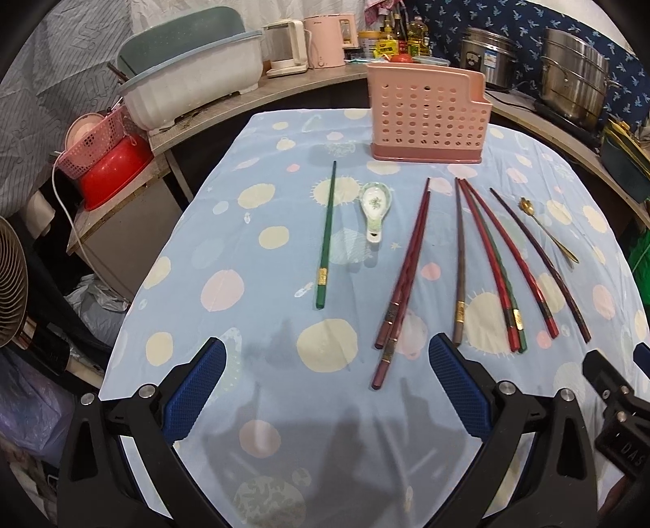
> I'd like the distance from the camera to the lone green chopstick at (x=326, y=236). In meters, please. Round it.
The depth is 0.26 meters.
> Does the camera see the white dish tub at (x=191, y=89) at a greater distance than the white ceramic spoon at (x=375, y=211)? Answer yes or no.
Yes
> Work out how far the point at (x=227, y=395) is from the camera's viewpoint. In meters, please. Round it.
Maybe 0.16 meters.
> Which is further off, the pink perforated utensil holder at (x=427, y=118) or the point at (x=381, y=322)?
the pink perforated utensil holder at (x=427, y=118)
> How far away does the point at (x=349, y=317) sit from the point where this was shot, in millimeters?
About 201 millimeters from the camera.
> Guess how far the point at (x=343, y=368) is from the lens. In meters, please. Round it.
It's 0.17 meters away.
